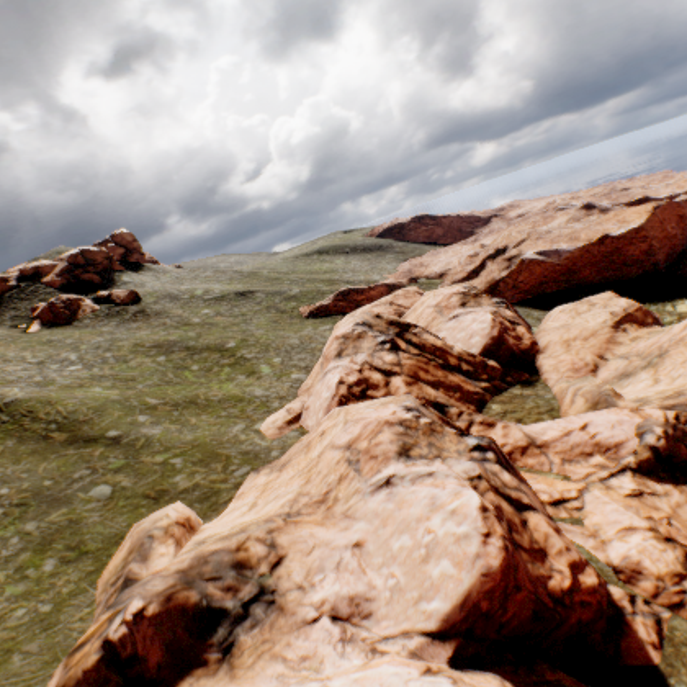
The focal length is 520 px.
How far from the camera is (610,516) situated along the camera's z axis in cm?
2649

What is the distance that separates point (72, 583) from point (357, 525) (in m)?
13.3

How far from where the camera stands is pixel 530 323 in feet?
194

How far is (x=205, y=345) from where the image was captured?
55856 mm

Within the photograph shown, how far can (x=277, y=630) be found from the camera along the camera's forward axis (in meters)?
18.7

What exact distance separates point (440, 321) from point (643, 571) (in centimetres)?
3136

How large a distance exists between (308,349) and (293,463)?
84.5ft

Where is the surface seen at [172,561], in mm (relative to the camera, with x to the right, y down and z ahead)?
(-6994, 8780, 21911)

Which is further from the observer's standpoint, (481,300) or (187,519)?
(481,300)

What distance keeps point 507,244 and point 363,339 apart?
4571 cm

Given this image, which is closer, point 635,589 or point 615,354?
point 635,589

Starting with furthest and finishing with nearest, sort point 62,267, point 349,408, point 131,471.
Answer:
point 62,267, point 131,471, point 349,408

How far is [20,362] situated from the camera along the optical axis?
1983 inches

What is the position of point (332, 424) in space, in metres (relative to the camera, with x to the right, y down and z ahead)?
(-0.64, 4.33, 29.26)

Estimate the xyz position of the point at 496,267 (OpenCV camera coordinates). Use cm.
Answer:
(1991, -1019, 6869)

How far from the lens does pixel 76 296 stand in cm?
6696

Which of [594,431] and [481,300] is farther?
[481,300]

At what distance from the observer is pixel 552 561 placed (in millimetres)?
20181

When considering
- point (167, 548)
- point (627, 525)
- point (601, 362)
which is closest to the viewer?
point (167, 548)

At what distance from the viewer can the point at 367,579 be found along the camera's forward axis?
19667mm

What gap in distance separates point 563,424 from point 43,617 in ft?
96.5

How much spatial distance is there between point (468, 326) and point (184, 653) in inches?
1419

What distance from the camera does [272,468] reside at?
103 feet
